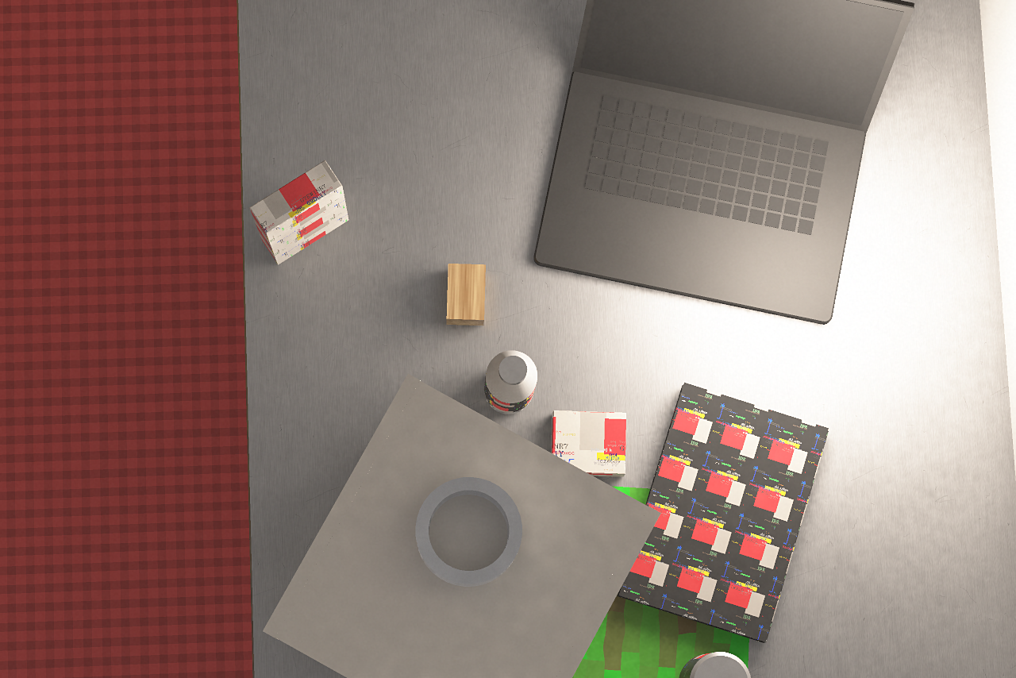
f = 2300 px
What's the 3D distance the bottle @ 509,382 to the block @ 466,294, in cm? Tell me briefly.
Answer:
Somewhere around 17 centimeters.
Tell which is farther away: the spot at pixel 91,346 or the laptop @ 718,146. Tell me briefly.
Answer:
The spot at pixel 91,346 is farther.
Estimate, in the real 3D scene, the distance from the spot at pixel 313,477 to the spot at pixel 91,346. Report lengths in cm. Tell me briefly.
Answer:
roughly 86 centimeters
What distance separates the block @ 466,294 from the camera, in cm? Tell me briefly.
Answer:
Close to 256 centimeters.
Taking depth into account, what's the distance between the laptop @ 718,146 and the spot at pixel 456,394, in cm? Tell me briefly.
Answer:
Roughly 41 centimeters.
